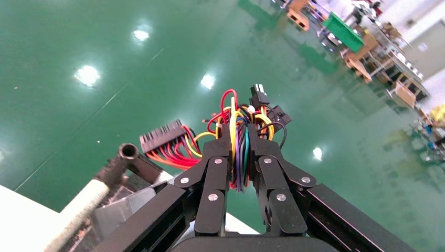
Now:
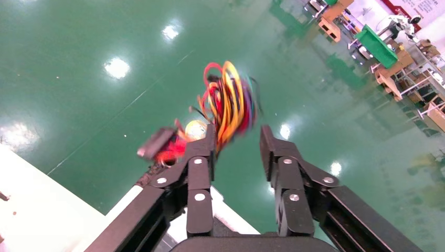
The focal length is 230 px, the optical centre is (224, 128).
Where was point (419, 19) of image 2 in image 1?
[379, 3]
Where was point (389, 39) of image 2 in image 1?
[354, 24]
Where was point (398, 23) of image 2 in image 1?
[361, 9]
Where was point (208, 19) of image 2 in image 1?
[176, 16]
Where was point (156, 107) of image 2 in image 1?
[129, 110]
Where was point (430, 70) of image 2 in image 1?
[393, 51]
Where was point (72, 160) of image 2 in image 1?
[42, 173]
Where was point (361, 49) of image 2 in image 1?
[329, 36]
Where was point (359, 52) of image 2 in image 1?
[328, 39]
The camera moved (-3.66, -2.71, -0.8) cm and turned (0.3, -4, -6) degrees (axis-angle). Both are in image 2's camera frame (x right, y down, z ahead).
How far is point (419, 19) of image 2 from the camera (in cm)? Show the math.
Same point in image 1: (379, 3)
Lens distortion: small
Corrected for the turn = (379, 3) rotated by (-0.3, 4, 6) degrees = (416, 16)
Disparity in x = 416 − 419 = -3 px, too small to triangulate
Depth ≈ 400.4 cm
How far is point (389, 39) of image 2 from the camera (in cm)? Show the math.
Same point in image 1: (354, 24)
Lens distortion: small
Corrected for the turn = (354, 24) rotated by (-0.3, 4, 6) degrees = (387, 36)
Disparity in y = 36 − 39 = -3 px, too small to triangulate
Depth ≈ 380.9 cm
